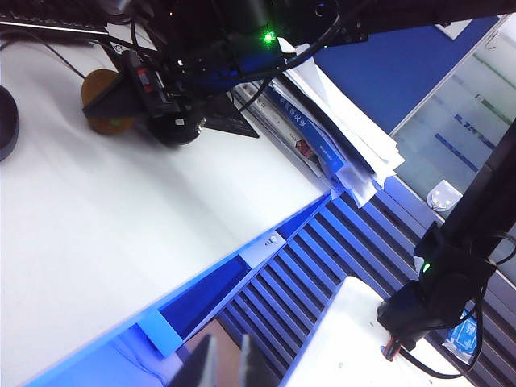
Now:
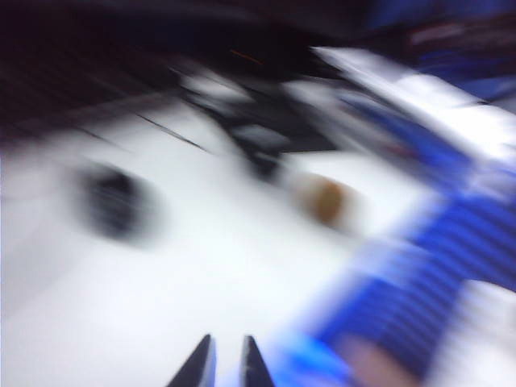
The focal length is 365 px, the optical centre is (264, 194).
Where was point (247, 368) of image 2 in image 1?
on the gripper
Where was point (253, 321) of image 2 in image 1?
[112, 277]
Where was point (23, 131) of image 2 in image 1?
out of view
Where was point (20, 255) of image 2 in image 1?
out of view
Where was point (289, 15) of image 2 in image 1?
out of view
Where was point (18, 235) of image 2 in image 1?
out of view
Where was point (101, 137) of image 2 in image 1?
out of view
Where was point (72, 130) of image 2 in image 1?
out of view
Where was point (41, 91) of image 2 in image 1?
out of view
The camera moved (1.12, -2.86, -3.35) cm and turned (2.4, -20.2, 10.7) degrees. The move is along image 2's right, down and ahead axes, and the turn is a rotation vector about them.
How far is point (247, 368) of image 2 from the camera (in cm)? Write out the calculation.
Match in image 1: it moves with the camera, so can't triangulate
Estimated depth ≈ 8.3 cm
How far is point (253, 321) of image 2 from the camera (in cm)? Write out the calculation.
Match in image 1: (112, 277)
Lens distortion: small
Without the rotation = (112, 277) rotated by (-2.4, 20.2, -10.7) degrees = (265, 301)
Parallax in y = 301 − 321 = -20 px
Pixels from centre = 301 − 194 = 107 px
Depth = (focal length × move down − pixels from centre × move ahead) / parallax = (365 × (-2.86) − 107 × (-3.35)) / (-20) = (-1043.9 − (-358.45)) / (-20) = -685.45 / (-20) = 34.3 cm
